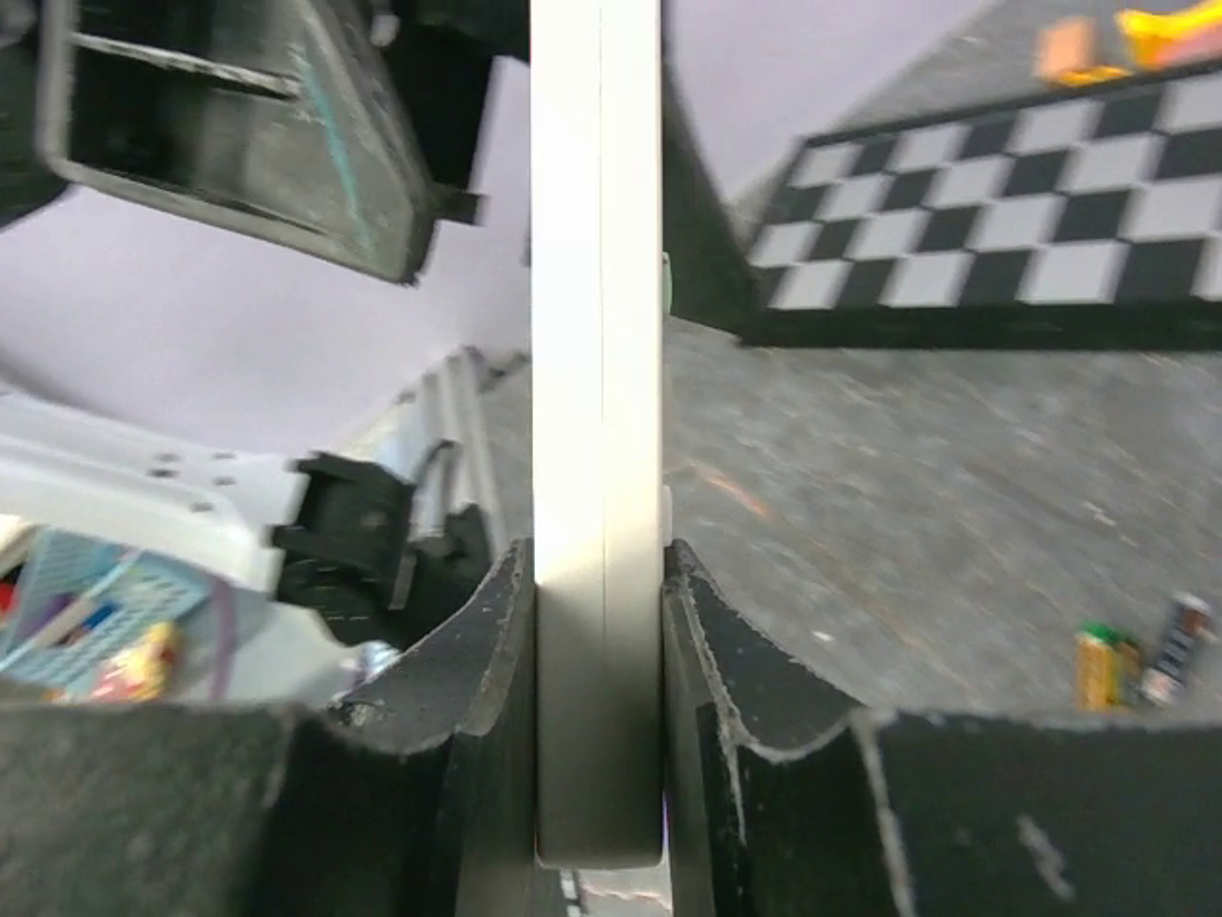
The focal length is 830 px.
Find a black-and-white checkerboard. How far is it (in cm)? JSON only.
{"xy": [1066, 191], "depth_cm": 41.1}
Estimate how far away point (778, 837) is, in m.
0.053
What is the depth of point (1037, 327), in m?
0.399
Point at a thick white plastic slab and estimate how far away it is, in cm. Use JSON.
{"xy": [596, 287], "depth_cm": 12.0}
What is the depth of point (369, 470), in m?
0.472
